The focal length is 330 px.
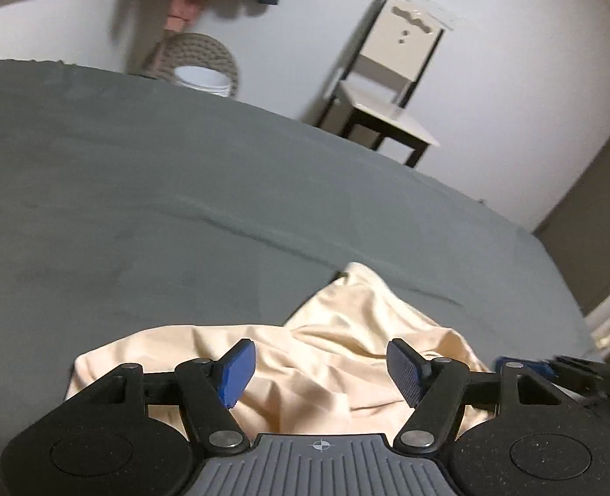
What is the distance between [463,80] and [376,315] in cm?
170.0

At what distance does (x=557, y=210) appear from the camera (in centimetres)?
208.2

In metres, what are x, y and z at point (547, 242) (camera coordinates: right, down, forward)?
(1.980, -0.079, 2.136)

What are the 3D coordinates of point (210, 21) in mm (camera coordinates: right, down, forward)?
(-440, -1044, 1189)

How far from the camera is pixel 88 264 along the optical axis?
0.629 ft

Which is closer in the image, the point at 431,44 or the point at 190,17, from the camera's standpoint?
the point at 190,17

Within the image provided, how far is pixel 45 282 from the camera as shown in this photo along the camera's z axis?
0.542ft

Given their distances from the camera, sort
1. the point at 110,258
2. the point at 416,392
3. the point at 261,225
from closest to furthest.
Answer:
the point at 416,392 → the point at 110,258 → the point at 261,225

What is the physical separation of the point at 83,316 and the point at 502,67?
6.536 feet

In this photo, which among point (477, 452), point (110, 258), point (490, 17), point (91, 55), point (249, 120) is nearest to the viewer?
point (477, 452)

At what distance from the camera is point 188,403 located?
7.5cm

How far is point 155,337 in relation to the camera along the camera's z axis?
18.0 cm

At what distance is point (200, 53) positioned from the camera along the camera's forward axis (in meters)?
1.269

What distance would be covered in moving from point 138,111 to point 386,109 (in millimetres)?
1133

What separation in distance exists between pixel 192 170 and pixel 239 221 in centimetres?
8.1

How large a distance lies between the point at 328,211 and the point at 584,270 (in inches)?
98.65

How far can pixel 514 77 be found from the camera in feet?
4.536

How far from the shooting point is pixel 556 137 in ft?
5.384

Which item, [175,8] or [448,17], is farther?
[448,17]

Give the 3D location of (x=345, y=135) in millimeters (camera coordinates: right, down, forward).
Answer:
(150, -424, 1176)

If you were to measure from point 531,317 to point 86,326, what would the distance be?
570mm

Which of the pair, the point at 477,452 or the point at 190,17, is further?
the point at 190,17

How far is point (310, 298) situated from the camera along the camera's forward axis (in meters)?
0.253
